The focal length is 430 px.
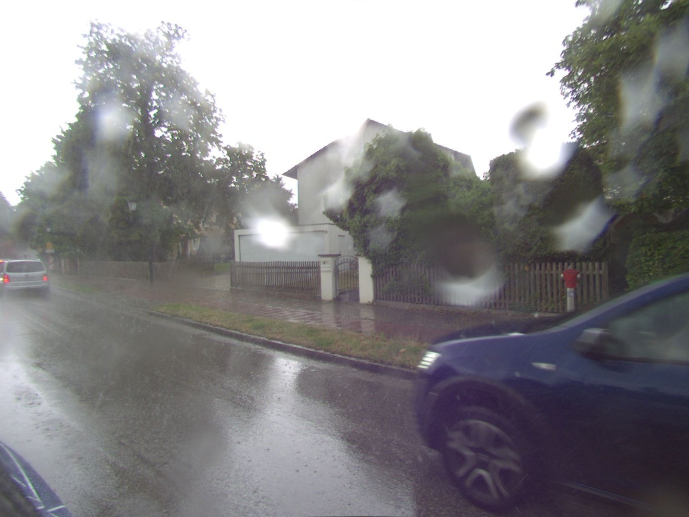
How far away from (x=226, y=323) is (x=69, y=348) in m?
2.91

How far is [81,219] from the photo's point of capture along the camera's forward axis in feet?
96.0

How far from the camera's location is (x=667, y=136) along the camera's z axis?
7208mm

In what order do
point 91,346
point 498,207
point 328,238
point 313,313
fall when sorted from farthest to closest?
1. point 328,238
2. point 313,313
3. point 498,207
4. point 91,346

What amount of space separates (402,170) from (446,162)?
52.9 inches

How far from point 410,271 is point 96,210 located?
75.7 feet

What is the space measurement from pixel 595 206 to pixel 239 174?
22785 millimetres

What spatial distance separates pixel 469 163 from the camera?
11.2 meters

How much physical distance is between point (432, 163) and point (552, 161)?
11.6ft

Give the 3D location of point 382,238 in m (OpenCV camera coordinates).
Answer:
(0.99, -0.49, 10.97)

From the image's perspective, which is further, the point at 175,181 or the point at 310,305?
the point at 175,181

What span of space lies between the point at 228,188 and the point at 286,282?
1470 centimetres

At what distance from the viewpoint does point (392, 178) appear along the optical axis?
35.1ft

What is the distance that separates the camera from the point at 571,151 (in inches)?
304

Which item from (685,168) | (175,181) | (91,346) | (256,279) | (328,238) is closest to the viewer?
(685,168)

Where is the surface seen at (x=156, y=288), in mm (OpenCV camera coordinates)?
(-9752, 1499, 22740)

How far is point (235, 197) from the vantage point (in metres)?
30.7

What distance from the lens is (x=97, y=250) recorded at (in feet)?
104

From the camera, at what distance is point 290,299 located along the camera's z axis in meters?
13.6

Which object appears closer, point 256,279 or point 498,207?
point 498,207

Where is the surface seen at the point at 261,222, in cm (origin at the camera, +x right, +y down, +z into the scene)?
(-542, -228, 2855)

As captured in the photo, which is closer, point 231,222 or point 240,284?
point 240,284

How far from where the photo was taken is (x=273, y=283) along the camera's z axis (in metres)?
14.7
